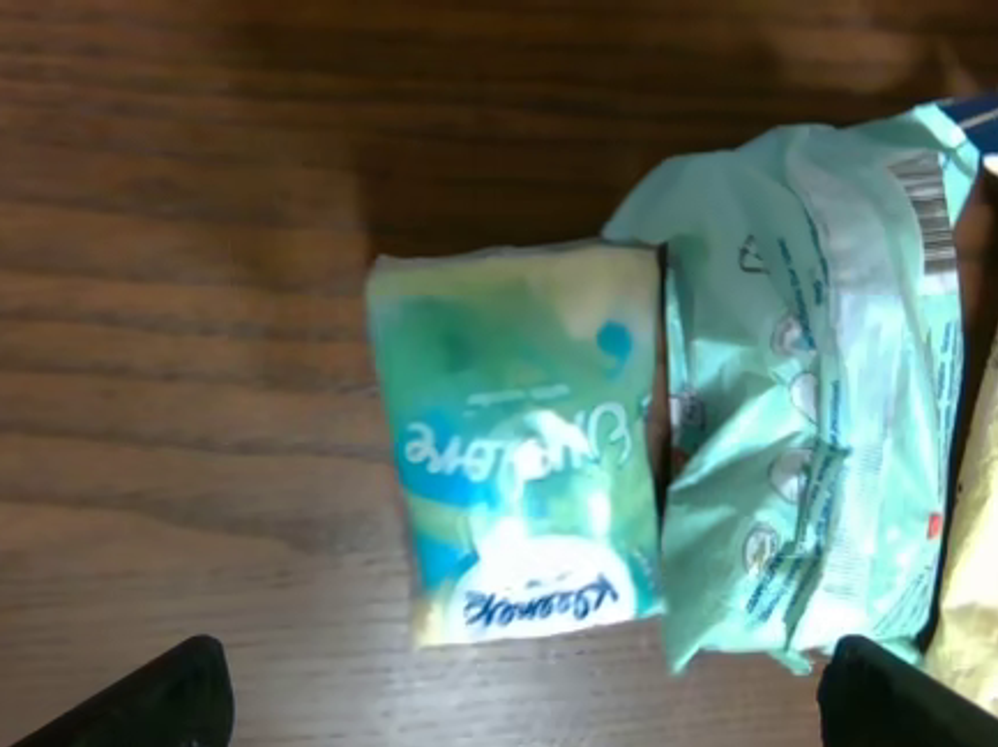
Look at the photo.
What's the minimum gripper opening that fits around the teal pack near column 510, row 330? [centimetres] My estimate is 4.4 centimeters.
